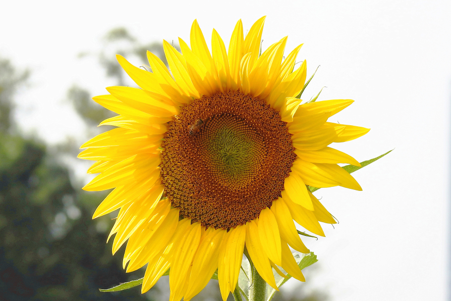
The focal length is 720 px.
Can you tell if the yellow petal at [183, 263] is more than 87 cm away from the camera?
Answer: nope
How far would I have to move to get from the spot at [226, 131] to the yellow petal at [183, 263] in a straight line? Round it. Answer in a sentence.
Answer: Taking depth into account, the spot at [226, 131] and the yellow petal at [183, 263] are 11 cm apart.
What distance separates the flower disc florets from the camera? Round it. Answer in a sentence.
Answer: The estimated depth of the flower disc florets from the camera is 57 cm.
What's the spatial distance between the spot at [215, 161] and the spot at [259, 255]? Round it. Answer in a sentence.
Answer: The spot at [215, 161] and the spot at [259, 255] are 10 cm apart.
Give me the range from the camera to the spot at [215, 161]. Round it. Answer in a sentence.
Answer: The camera sees the spot at [215, 161] at a depth of 58 cm.
